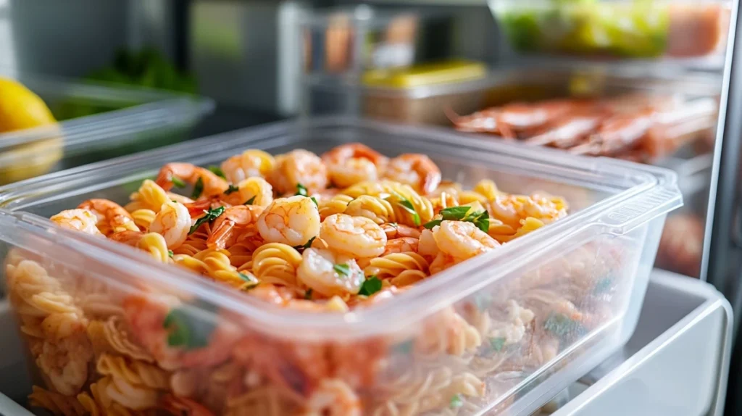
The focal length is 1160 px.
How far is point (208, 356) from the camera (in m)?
0.41
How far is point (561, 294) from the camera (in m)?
0.48
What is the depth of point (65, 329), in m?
0.46
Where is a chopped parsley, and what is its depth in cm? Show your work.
Position in the image: (462, 217)
Endpoints: (426, 222), (489, 218)
Span in pixels = sqrt((489 - 426)^2 + (222 - 218)^2) = 63 px
True span: about 2.8 cm
Depth = focal length * true span / span in pixels = 1160 * 2.8 / 63 = 51.6 cm
